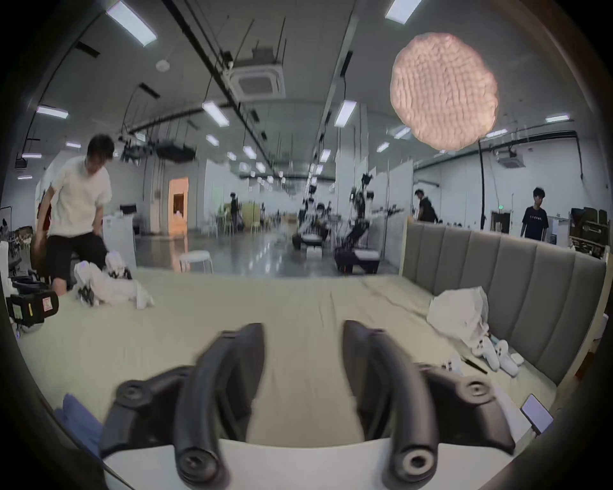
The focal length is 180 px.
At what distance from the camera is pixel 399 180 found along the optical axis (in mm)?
2708

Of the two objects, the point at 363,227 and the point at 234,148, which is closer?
the point at 363,227

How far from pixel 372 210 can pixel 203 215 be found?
237.60 inches

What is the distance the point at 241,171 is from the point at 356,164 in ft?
15.144

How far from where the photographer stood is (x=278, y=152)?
7.087 m

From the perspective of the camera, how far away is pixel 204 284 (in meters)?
0.835

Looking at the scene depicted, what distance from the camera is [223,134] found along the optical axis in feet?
19.214

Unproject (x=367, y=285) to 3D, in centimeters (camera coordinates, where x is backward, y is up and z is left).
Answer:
(-93.7, -21.5, -32.8)

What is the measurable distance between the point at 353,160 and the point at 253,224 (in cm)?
436.0

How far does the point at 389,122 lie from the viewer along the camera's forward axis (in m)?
5.486

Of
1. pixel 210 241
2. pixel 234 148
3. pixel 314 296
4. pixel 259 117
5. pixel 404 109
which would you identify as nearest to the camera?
pixel 314 296

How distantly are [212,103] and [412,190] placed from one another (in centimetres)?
445.2

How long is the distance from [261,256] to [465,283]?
11.272 ft

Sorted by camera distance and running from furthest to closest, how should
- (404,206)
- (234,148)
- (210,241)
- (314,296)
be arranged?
(234,148)
(210,241)
(404,206)
(314,296)

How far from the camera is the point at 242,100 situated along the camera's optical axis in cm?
279.9

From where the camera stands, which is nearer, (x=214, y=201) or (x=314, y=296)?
(x=314, y=296)

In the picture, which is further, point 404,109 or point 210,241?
point 210,241

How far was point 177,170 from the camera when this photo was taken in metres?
5.697

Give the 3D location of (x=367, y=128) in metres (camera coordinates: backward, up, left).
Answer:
(-5.291, 4.113, -2.103)

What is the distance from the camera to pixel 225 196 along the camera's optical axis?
6713 mm

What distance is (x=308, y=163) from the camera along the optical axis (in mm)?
7202

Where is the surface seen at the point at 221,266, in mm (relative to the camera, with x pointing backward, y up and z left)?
(-2862, -363, 1465)

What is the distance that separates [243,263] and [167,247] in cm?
277.4
